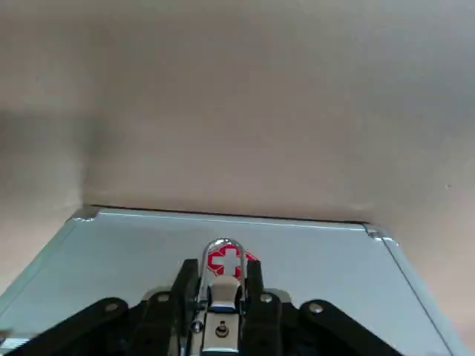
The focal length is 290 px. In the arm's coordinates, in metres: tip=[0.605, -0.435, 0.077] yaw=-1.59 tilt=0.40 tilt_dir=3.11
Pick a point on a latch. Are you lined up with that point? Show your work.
Latch: at (223, 285)
Going straight down, the gripper lands at: (223, 275)
Offset right in the picture ≈ 0.001 m
Offset up in the picture ≈ -0.001 m
Picture right, in the arm's axes = (cos(yaw), sin(yaw)) = (cos(-1.59), sin(-1.59)) = (-0.019, -1.000)
Picture up, in the arm's axes = (-sin(yaw), cos(yaw)) = (1.000, -0.019)
Move = offset right * picture right + offset up * picture up = 0.001 * (-0.019, -1.000) + (-0.001) * (1.000, -0.019) = (-0.001, -0.001) m
New position = tip + move = (0.605, -0.435) + (-0.001, -0.001) = (0.604, -0.436) m
Distance to move = sqrt((-0.001)^2 + (-0.001)^2) = 0.001 m
Lined up (within 0.02 m)? 0.001 < 0.02, so yes
